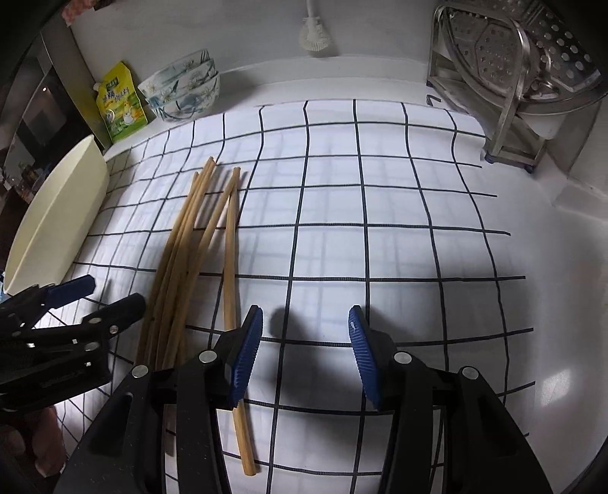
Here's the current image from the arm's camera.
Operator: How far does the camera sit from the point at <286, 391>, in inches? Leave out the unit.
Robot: 4.5
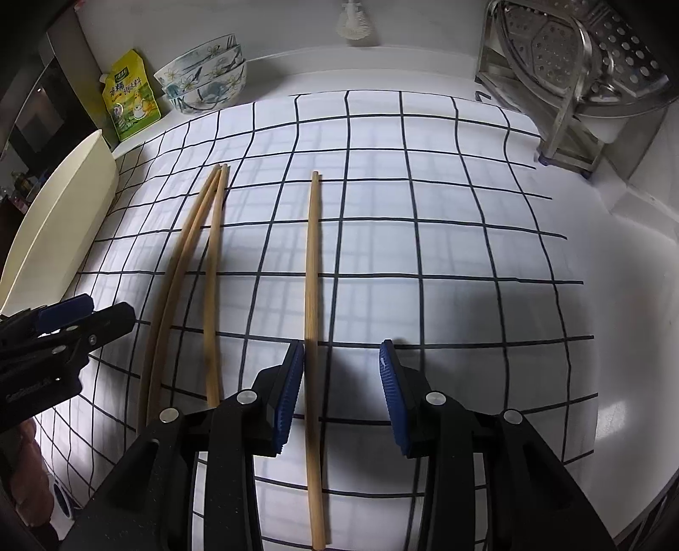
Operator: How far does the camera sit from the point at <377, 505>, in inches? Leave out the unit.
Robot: 3.7
